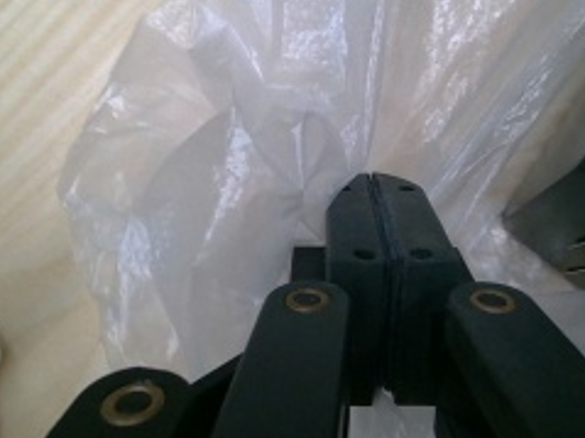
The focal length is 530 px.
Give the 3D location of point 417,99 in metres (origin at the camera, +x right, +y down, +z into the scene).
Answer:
(0.028, -0.026, 0.115)

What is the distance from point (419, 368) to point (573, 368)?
2.8cm

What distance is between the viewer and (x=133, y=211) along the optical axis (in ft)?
0.395

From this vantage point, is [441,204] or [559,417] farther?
[441,204]

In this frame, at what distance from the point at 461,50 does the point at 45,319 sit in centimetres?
11.5

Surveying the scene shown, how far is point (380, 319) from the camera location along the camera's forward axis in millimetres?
83

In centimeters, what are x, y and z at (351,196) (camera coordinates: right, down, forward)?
(1.2, -0.4, 10.3)

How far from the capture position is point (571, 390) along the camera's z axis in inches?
2.17

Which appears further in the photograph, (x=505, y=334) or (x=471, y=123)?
(x=471, y=123)

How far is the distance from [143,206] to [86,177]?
0.079 feet

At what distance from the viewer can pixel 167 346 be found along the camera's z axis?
11.5cm

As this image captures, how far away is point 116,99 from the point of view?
5.36 inches

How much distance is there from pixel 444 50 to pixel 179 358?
3.47 inches

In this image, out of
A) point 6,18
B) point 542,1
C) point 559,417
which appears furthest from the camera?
point 6,18

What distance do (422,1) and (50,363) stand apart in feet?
0.393

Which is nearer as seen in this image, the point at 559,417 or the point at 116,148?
the point at 559,417

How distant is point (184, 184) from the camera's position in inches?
4.72

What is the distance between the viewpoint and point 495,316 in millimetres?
70

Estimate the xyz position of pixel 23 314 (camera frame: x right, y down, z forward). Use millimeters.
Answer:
(-65, 23, 133)

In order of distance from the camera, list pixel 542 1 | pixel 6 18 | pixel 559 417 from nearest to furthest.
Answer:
pixel 559 417, pixel 542 1, pixel 6 18

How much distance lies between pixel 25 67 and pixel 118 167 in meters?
0.048

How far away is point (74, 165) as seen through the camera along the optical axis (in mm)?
138

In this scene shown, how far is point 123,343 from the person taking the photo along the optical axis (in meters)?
0.119
